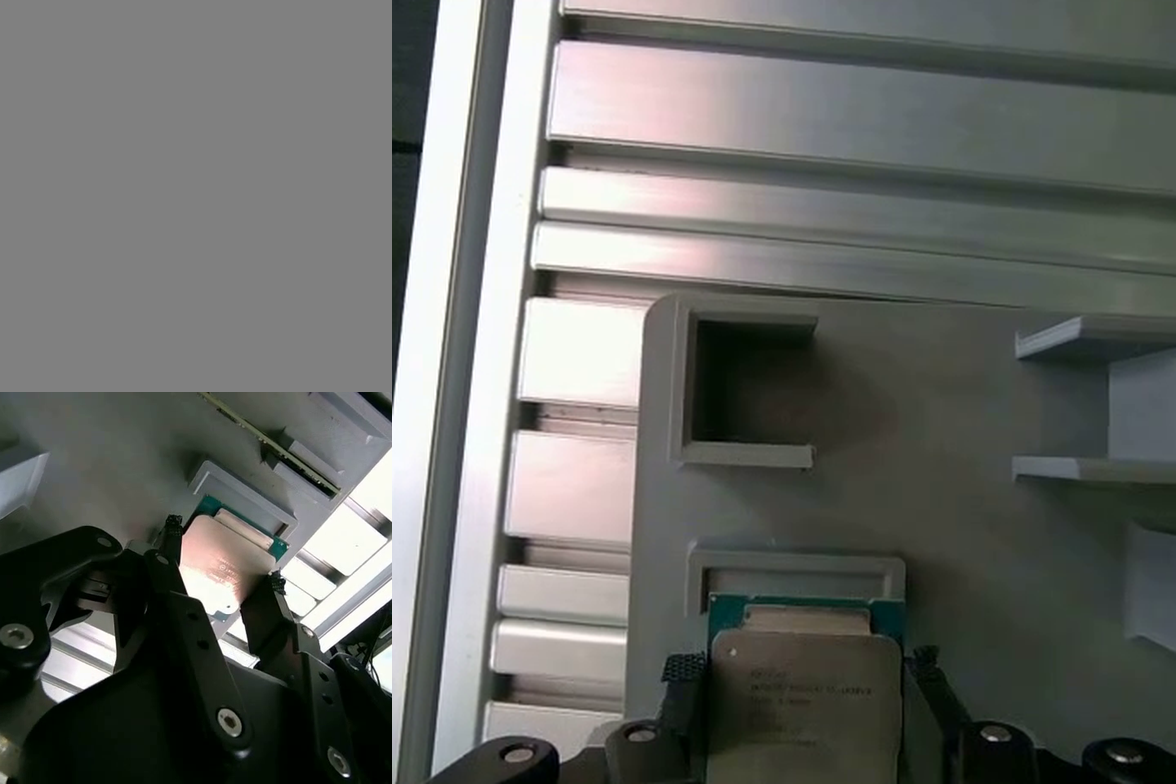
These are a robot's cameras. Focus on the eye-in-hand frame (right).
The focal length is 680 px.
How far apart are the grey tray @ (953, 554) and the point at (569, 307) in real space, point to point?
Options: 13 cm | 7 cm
13 cm
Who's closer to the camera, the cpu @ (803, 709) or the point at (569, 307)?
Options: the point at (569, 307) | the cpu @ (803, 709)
the cpu @ (803, 709)
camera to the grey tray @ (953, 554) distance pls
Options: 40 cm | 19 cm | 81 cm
19 cm
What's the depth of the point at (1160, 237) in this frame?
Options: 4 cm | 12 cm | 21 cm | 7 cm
21 cm
